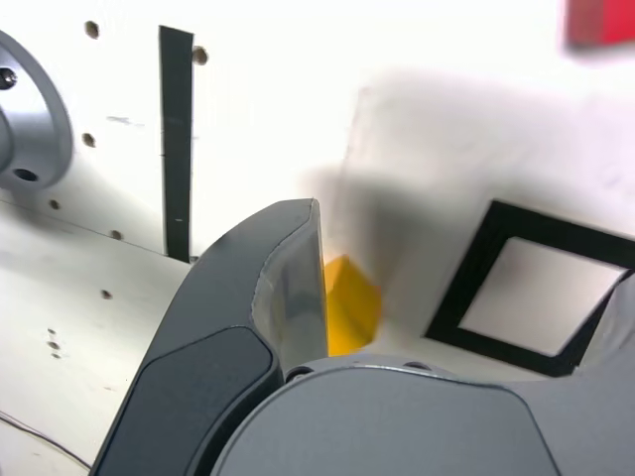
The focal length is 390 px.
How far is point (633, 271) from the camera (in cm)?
20.3
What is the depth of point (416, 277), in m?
0.237
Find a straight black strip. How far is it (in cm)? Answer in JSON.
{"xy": [175, 42], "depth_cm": 20.2}
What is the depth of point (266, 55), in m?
0.194
